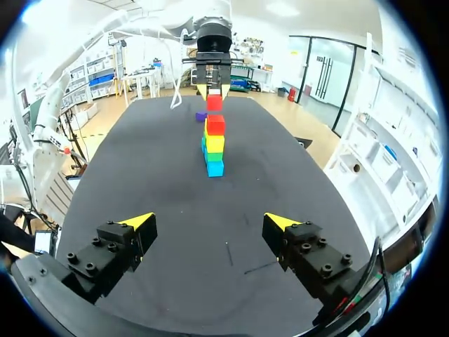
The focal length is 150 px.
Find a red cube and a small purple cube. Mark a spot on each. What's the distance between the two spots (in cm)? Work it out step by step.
Red cube: at (215, 121), depth ≈ 25.8 cm
Small purple cube: at (200, 116), depth ≈ 49.9 cm
Gap across the image ≈ 10.5 cm
Depth gap = 49.9 − 25.8 = 24.1 cm
Total distance = √(gap across the image² + depth gap²) = √(10.5² + 24.1²) = 26.3 cm
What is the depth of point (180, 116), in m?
0.528
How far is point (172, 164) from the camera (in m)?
0.335
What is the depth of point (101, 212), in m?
0.217
